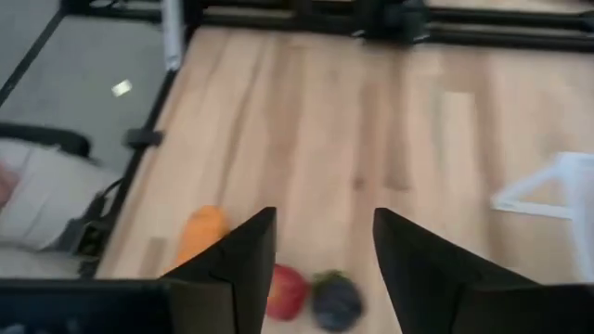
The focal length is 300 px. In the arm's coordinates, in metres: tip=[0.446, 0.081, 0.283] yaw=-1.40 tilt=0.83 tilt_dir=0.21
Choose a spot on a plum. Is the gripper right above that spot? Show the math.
Plum: at (336, 299)
Where the gripper would land: (318, 286)
Error right in the image ≈ 0.019 m
Error up in the image ≈ -0.013 m
Image right, in the arm's axes = (cos(yaw), sin(yaw)) = (cos(-1.40), sin(-1.40)) = (0.170, -0.985)
Image up, in the arm's axes = (-sin(yaw), cos(yaw)) = (0.985, 0.170)
Move = error right · image right + error up · image up = 0.019 · (0.170, -0.985) + (-0.013) · (0.985, 0.170) = (-0.010, -0.021) m
Target = tip + move = (0.446, 0.081) + (-0.010, -0.021) = (0.436, 0.060) m
Length of the move = √((-0.010)² + (-0.021)²) = 0.023 m
Lined up (within 0.02 m)? 0.023 ≥ 0.02, so no
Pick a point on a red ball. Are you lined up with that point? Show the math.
Red ball: at (286, 289)
Where the gripper would land: (318, 286)
Error right in the image ≈ -0.035 m
Error up in the image ≈ -0.004 m
Image right, in the arm's axes = (cos(yaw), sin(yaw)) = (cos(-1.40), sin(-1.40)) = (0.170, -0.985)
Image up, in the arm's axes = (-sin(yaw), cos(yaw)) = (0.985, 0.170)
Move = error right · image right + error up · image up = -0.035 · (0.170, -0.985) + (-0.004) · (0.985, 0.170) = (-0.010, 0.034) m
Target = tip + move = (0.446, 0.081) + (-0.010, 0.034) = (0.436, 0.115) m
Length of the move = √((-0.010)² + 0.034²) = 0.035 m
Lined up (within 0.02 m)? 0.035 ≥ 0.02, so no
